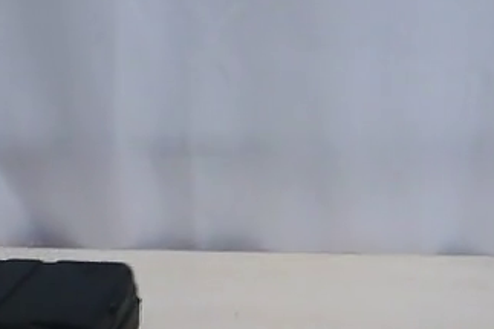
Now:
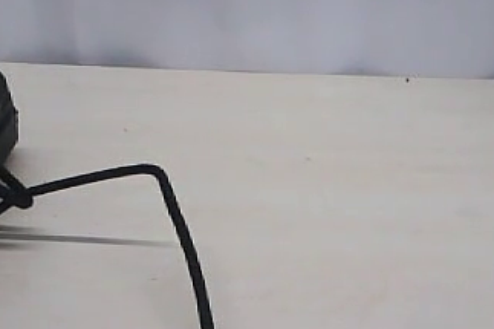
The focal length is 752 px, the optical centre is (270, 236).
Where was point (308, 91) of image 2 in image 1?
[411, 271]
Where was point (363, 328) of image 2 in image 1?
out of view
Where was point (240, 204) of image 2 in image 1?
out of view
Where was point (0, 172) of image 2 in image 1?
out of view
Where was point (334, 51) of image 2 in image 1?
[436, 233]
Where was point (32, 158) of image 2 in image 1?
out of view
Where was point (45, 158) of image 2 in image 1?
out of view
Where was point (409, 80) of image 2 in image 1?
out of view
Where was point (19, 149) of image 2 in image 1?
out of view
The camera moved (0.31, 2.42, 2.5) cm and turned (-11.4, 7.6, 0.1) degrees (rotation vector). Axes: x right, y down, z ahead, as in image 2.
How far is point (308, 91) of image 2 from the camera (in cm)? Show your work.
Match in image 1: (411, 271)
Lens distortion: small
With the camera's turn undone = (411, 271) rotated by (11.4, -7.6, -0.1) degrees = (310, 121)
Disparity in y = 121 - 91 = 30 px
Pixels from centre = 121 - 236 = -115 px
Depth = (focal length × move down - pixels from centre × move ahead) / disparity = (752 × 2.42 - (-115) × 2.5) / 30 = (1819.84 - (-287.5)) / 30 = 2107.34 / 30 = 70.2 cm
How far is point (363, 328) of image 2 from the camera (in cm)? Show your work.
Match in image 1: out of view, so can't triangulate
Depth by eye ≈ 42.4 cm
